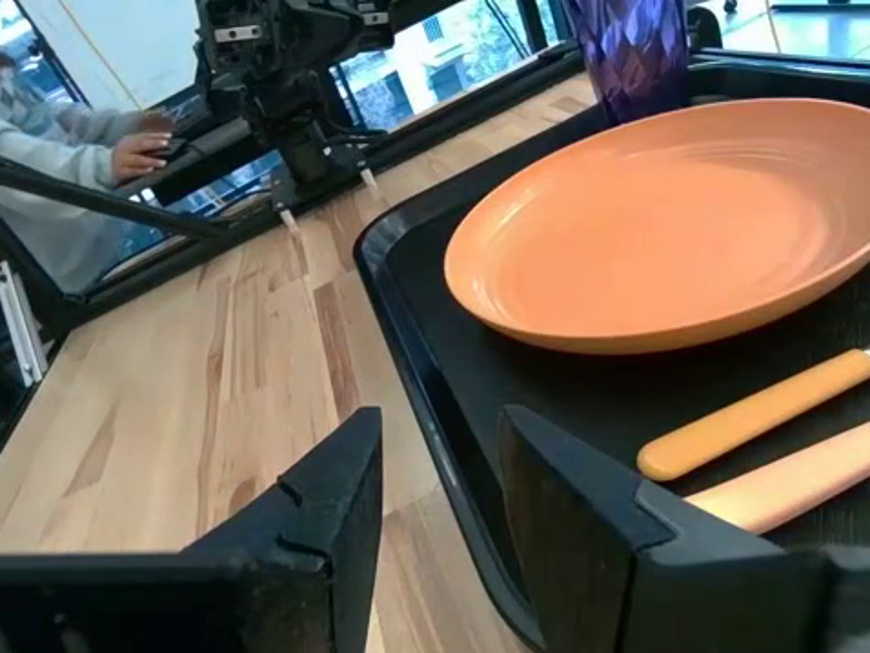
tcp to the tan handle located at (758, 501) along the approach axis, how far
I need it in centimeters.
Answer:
Approx. 7.2 centimeters.
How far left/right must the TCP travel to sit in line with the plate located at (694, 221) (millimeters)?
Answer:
From here, 174 millimeters right.
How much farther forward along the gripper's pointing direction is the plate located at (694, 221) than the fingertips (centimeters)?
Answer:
Around 26.4 centimeters forward.
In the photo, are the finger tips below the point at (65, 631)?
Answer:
No.
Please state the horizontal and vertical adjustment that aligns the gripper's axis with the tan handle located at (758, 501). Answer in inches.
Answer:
Shift 4.5 inches right and 2.8 inches down.
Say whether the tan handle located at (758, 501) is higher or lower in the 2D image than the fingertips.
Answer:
In the 2D image, the tan handle located at (758, 501) appears lower than the fingertips.
